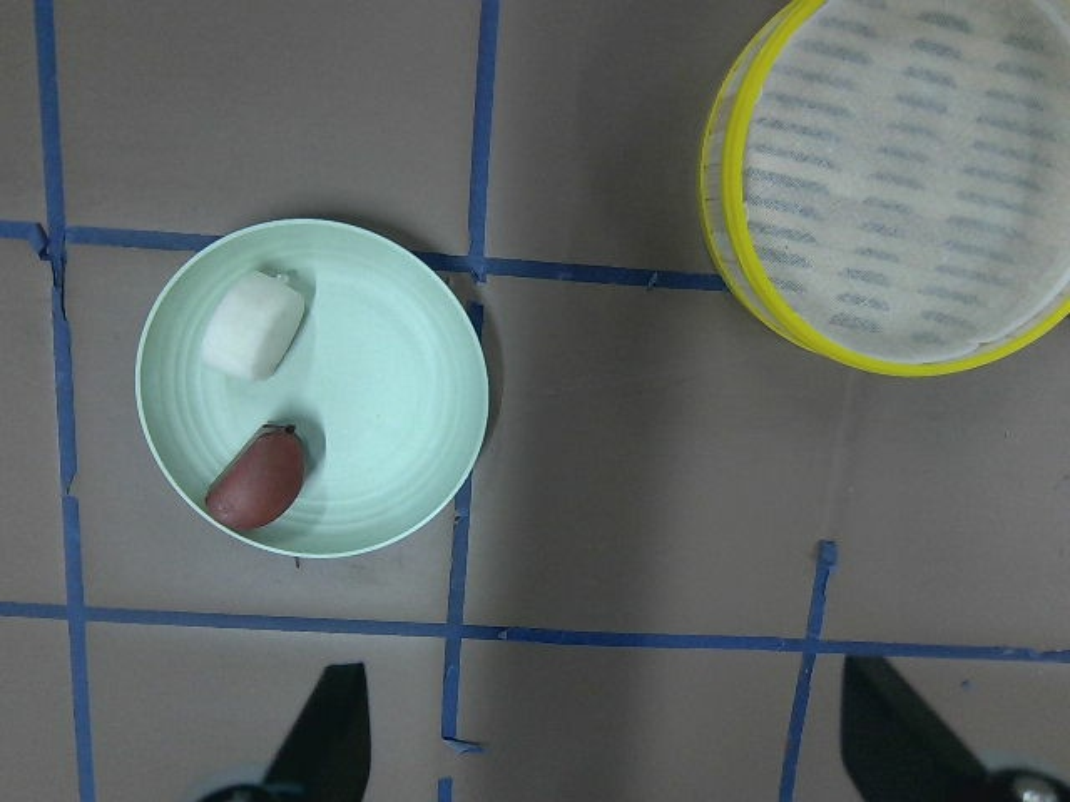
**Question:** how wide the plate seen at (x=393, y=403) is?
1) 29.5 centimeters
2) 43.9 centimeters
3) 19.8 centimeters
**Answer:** 3

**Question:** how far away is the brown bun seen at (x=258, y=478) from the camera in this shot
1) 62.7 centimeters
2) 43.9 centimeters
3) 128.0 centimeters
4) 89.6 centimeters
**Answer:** 2

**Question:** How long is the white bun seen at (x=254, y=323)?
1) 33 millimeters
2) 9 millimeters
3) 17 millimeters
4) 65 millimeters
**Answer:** 4

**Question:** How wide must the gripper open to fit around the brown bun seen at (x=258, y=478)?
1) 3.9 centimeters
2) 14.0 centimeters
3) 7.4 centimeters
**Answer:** 1

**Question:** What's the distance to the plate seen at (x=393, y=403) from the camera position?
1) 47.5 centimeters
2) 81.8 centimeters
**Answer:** 1

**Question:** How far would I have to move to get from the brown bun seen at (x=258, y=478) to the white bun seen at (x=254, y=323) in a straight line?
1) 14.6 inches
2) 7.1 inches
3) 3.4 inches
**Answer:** 3

